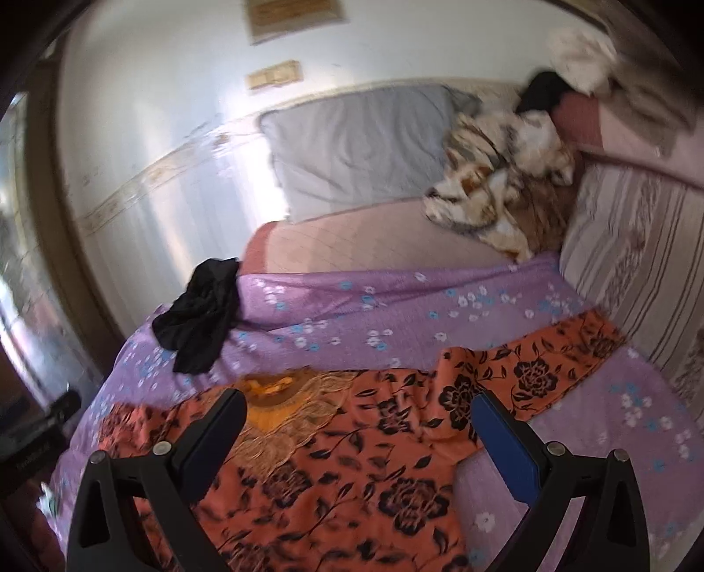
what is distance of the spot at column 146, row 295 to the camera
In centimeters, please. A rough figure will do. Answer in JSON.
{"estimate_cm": 97}
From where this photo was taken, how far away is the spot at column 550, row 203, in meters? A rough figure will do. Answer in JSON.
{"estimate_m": 0.53}
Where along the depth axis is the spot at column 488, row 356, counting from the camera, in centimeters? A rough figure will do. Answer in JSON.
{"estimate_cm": 42}
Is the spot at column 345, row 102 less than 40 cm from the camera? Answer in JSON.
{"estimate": false}
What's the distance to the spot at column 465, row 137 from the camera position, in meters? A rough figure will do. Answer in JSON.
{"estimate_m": 0.60}
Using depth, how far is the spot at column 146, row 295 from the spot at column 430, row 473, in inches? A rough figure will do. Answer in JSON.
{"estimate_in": 51}
